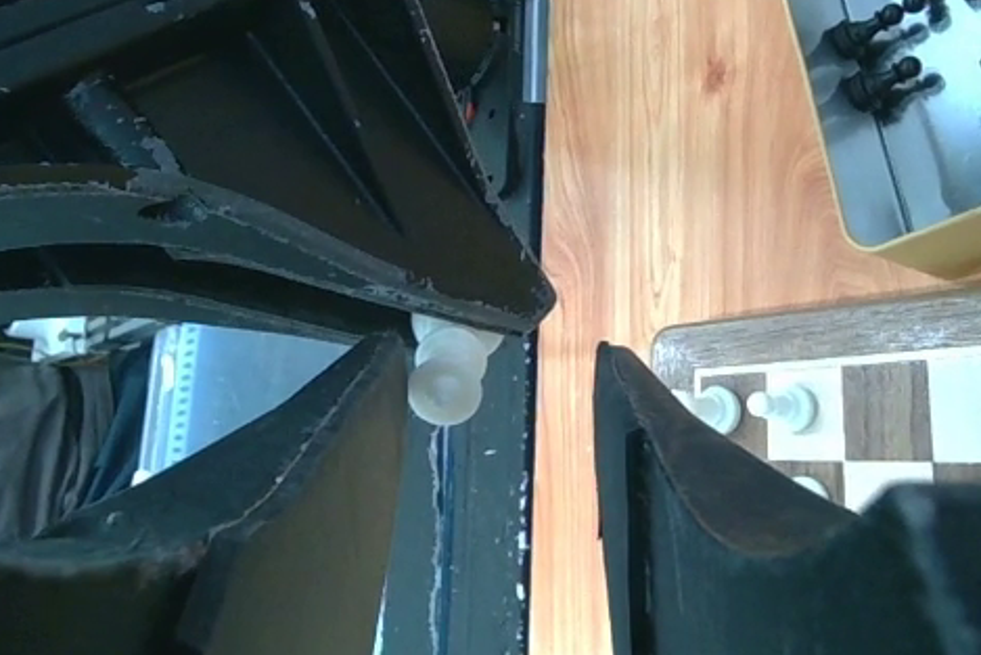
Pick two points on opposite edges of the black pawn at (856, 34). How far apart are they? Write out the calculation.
Physical span: about 2.4 cm
Edge pixels: (838, 53), (887, 5)
Span in pixels = sqrt((887 - 838)^2 + (53 - 5)^2) = 69 px
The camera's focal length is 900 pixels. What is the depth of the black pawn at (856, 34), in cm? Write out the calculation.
Distance = focal length * physical span / span in pixels = 900 * 2.4 / 69 = 31.3 cm
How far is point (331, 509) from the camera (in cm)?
9.5
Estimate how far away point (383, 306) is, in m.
0.177
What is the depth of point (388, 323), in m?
0.176
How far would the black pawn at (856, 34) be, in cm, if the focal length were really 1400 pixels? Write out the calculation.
Distance = focal length * physical span / span in pixels = 1400 * 2.4 / 69 = 48.7 cm
